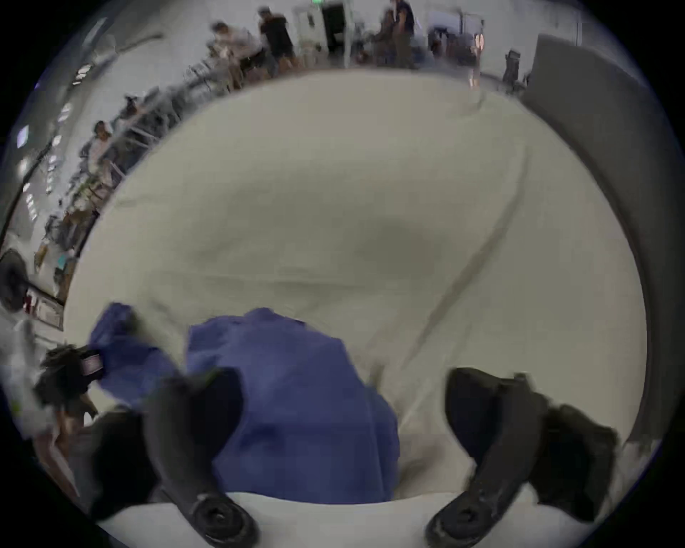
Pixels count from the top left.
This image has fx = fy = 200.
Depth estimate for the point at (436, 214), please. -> The camera is 19.4 cm from the point at (436, 214).
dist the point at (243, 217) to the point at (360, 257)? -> It comes to 14.4 cm.
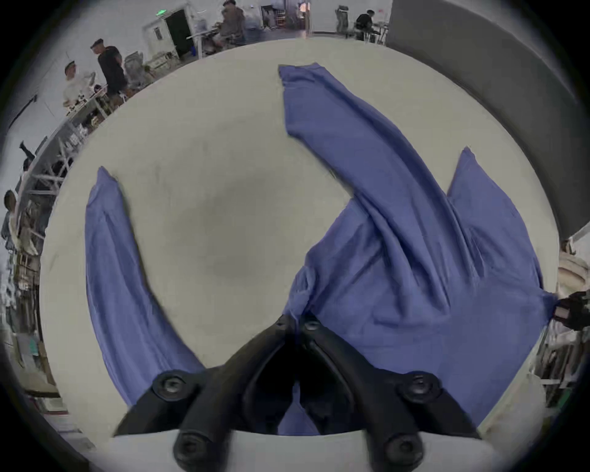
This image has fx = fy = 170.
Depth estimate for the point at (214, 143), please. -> The camera is 17.6 cm from the point at (214, 143).
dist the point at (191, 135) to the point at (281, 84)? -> It comes to 17.7 cm.
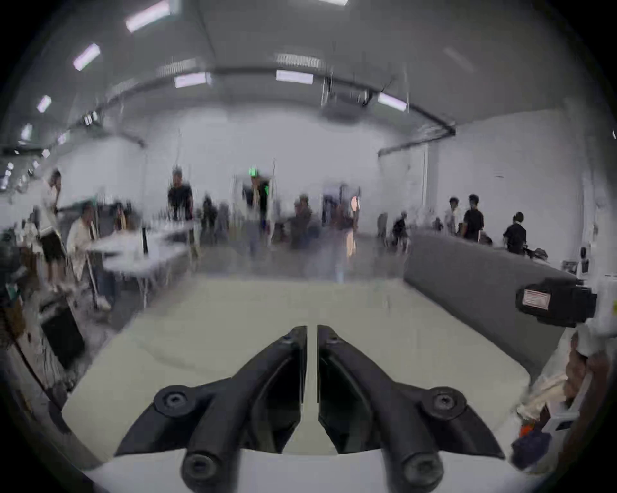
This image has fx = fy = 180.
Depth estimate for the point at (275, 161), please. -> The camera is 631.8 cm from the point at (275, 161).
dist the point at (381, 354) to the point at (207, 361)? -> It comes to 76.5 cm.
